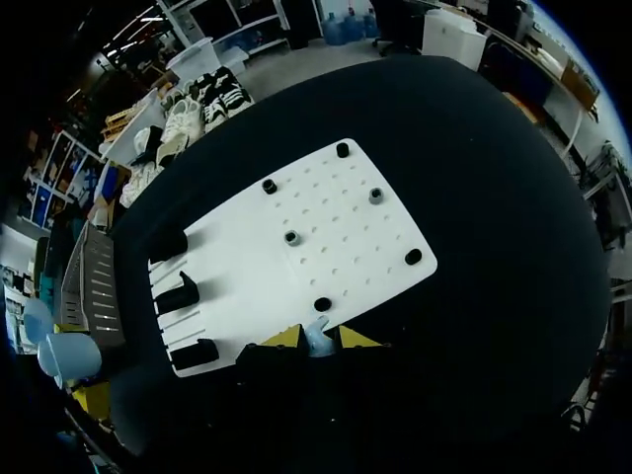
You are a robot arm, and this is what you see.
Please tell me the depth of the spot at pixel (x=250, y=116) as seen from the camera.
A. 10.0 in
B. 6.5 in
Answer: A
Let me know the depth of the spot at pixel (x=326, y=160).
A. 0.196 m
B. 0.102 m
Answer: A
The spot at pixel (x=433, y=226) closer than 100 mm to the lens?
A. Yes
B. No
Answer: B
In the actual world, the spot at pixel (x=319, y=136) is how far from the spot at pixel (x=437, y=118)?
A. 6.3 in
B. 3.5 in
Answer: A
